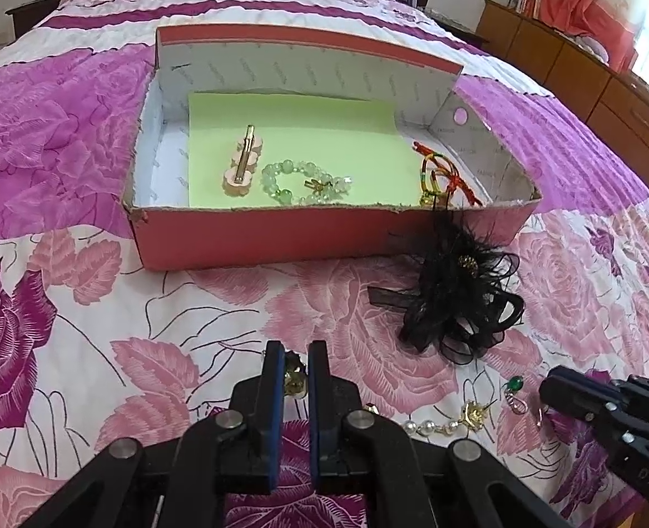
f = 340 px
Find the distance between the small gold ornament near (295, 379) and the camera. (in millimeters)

117 millimeters

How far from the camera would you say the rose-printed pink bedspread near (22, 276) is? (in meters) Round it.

0.13 meters

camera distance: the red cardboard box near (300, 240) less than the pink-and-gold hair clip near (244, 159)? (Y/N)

Y

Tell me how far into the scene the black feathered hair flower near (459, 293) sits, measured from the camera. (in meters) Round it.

0.17 meters

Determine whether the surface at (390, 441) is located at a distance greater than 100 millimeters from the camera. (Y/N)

N

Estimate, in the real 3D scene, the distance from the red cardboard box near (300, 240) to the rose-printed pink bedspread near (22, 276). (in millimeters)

158 millimeters

